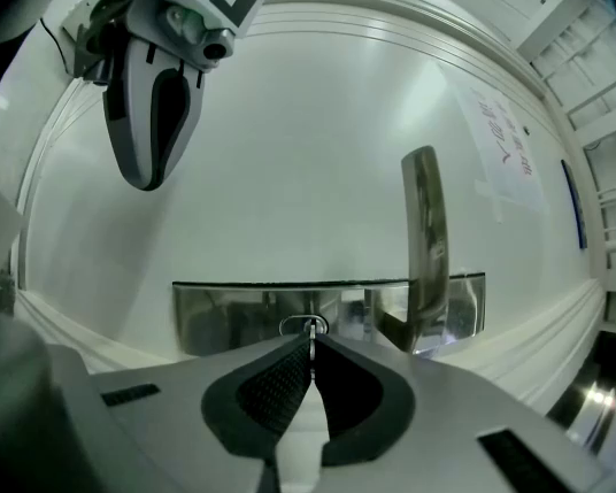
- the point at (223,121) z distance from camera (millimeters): 152
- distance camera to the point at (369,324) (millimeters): 127
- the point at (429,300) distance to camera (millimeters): 79
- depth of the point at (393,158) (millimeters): 150
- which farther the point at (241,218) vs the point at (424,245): point at (241,218)
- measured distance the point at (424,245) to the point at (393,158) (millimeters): 111
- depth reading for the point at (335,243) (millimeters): 144
